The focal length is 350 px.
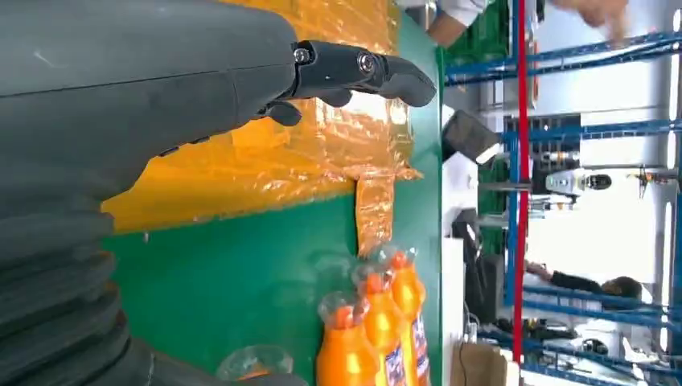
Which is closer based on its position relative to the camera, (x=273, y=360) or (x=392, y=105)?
(x=273, y=360)

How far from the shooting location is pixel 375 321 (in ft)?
1.54

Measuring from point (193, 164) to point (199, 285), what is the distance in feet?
0.33

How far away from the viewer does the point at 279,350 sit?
366mm

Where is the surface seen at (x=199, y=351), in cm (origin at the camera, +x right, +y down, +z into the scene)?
(-12.2, 13.0, 28.3)

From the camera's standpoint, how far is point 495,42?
243.0 centimetres

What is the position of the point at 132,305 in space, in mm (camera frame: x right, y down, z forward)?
(-147, 75, 234)

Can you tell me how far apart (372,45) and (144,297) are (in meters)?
0.45

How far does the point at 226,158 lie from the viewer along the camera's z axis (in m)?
0.30

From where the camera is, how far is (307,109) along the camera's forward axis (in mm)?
399

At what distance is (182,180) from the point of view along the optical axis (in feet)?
0.87

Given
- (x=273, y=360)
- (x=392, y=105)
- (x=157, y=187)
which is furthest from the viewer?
(x=392, y=105)

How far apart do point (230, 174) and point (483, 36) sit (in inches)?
104.47

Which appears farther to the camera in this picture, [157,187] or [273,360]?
[273,360]

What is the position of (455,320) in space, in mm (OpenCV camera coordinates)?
(309, 355, 974)

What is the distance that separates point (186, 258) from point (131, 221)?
2.17 inches

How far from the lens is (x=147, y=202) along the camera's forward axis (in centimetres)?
24.1

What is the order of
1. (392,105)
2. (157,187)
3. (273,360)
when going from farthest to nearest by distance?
(392,105)
(273,360)
(157,187)

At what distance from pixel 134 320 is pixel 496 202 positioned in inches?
103.11

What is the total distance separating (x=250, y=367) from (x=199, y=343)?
0.211 ft

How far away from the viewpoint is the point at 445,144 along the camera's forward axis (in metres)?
0.92

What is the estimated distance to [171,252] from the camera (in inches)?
10.25
